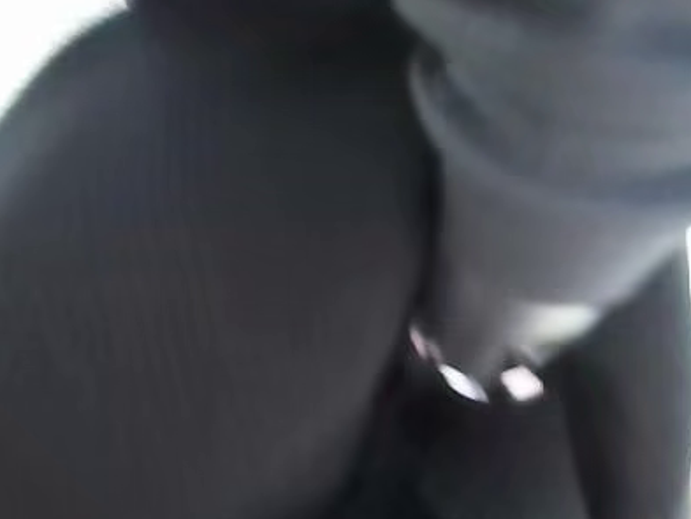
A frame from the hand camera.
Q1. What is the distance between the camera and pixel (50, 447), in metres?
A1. Approx. 0.071 m

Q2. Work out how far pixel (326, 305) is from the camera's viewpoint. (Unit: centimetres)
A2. Approx. 8.2 cm

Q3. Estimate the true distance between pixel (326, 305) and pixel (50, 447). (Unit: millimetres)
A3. Approx. 42 mm

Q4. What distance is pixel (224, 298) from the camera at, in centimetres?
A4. Approx. 7.6 cm

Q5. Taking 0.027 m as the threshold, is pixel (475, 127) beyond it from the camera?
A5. Yes

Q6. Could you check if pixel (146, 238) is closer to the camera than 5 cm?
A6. No

